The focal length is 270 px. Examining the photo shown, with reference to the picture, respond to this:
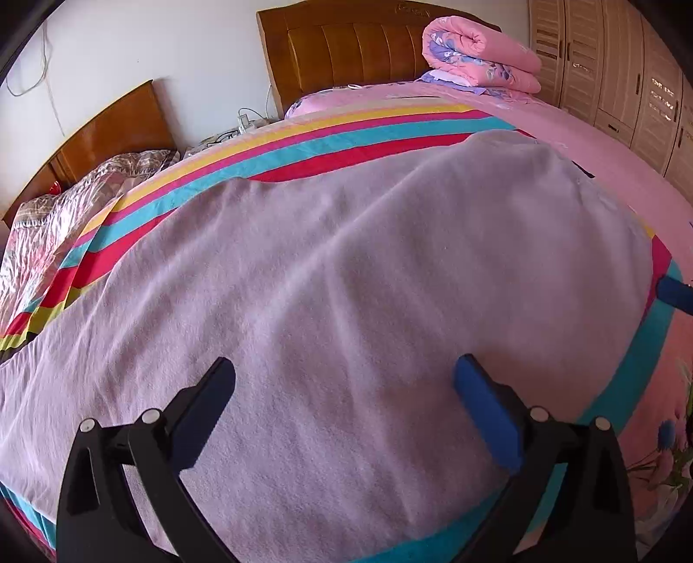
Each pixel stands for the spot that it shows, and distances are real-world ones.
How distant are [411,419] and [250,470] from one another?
0.237ft

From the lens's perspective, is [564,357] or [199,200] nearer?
[564,357]

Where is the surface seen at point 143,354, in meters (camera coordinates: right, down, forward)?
(-0.126, 0.043, 0.128)

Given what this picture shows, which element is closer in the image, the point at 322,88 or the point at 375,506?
the point at 375,506

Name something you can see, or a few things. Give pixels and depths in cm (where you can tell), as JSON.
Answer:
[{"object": "rolled pink quilt", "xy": [481, 52]}, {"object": "wooden headboard", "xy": [346, 52]}, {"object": "bright striped blanket", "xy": [346, 129], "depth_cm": 32.8}]

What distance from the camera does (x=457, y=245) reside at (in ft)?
0.467

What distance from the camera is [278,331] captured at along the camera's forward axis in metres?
0.128

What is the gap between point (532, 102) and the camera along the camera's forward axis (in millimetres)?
962

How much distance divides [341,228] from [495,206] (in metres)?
0.106

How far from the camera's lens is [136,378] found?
117 mm

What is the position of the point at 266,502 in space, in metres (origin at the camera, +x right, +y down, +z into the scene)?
(-0.032, 0.090, 0.079)

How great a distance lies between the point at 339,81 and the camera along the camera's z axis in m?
1.123

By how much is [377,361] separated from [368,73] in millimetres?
1577

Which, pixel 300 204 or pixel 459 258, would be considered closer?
pixel 459 258

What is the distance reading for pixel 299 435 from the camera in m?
0.098

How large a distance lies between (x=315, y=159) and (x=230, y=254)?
0.168 m

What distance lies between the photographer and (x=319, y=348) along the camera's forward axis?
120 millimetres

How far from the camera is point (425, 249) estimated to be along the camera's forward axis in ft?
0.467
